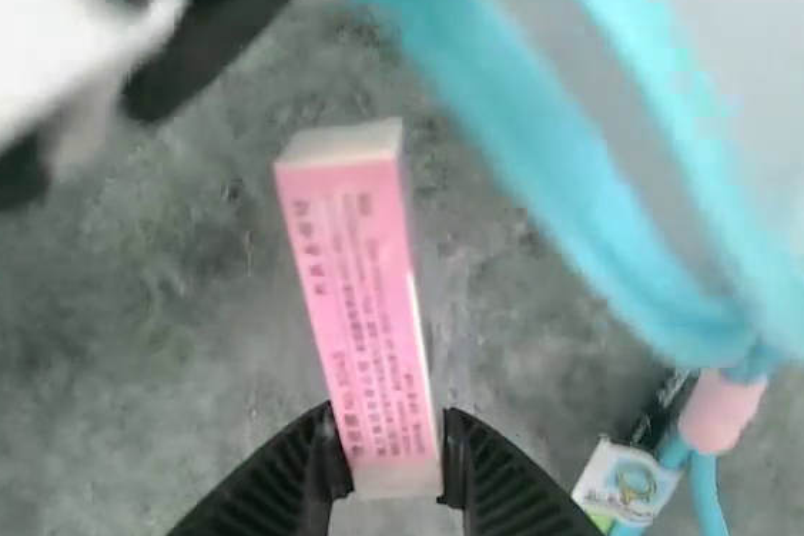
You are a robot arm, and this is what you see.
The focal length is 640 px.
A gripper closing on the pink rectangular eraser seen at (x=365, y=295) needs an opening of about 2 cm.
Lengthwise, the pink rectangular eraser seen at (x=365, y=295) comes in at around 7 cm.
